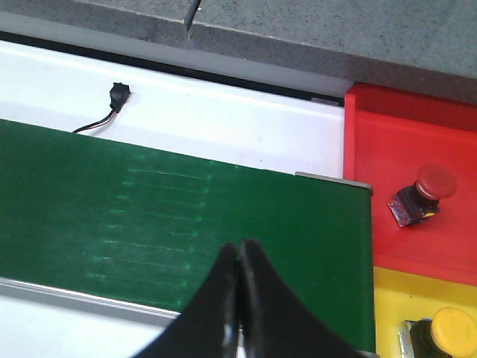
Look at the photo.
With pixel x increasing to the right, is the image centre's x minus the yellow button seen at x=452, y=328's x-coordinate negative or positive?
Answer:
negative
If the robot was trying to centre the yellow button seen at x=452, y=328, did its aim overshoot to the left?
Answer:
yes
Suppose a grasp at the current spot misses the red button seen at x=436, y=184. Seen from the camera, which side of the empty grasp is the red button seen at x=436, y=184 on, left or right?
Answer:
right
